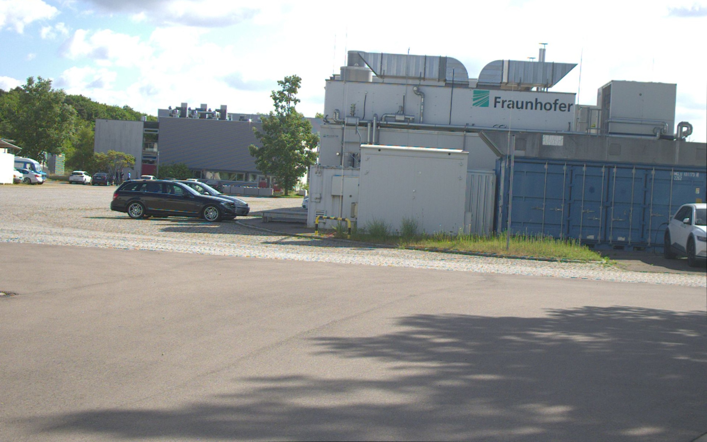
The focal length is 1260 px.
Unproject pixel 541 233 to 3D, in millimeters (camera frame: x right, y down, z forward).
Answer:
(5556, 486, 36799)

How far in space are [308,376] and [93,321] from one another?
10.4 ft

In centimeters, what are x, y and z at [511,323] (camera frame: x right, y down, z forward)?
(174, 116, 1372)

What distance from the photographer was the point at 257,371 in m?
9.60

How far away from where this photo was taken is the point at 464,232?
36.3 m

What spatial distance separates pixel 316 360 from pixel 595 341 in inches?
144

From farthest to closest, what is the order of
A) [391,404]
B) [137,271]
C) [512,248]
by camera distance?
1. [512,248]
2. [137,271]
3. [391,404]

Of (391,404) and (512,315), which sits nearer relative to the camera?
(391,404)

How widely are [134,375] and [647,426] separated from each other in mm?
3605

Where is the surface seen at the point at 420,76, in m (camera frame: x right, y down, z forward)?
(2.40, -4.80, 43.55)

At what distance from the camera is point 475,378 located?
32.4 feet

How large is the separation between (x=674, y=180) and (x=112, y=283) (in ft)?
79.1

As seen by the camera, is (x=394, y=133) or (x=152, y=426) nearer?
(x=152, y=426)

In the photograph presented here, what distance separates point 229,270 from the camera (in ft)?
63.3

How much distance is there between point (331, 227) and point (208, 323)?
91.1 ft

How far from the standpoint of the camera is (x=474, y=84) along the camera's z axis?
4324 centimetres

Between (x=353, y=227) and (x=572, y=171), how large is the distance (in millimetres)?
6578

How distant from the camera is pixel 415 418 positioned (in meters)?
8.30

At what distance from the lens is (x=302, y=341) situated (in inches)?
450

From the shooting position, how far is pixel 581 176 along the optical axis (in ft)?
120

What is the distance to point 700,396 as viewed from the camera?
9.69 m

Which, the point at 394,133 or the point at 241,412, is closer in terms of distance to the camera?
the point at 241,412

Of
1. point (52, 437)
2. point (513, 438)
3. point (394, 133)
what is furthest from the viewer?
point (394, 133)
